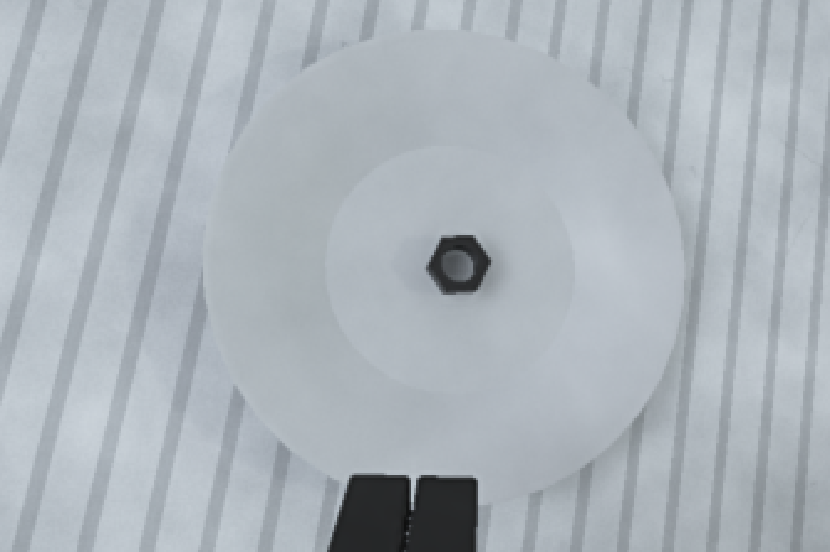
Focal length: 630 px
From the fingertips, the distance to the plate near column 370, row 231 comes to 12 cm.
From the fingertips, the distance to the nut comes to 12 cm.
